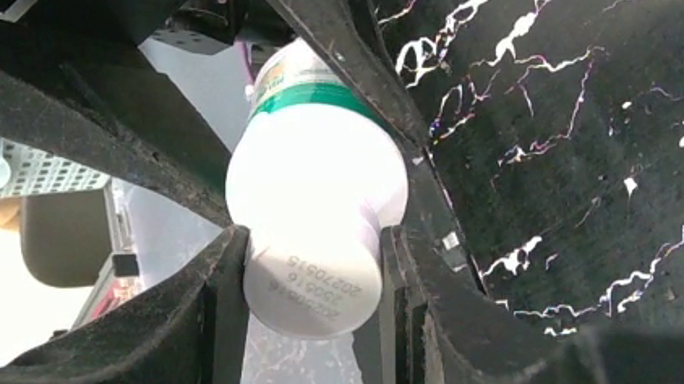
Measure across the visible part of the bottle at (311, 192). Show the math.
Actual size ≈ 4.4 cm
Endpoints: (228, 169), (403, 218)
Size in the image = √((403 − 228)² + (218 − 169)²) = 182 px
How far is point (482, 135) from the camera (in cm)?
33.6
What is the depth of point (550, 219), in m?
0.300
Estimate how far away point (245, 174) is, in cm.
15.0
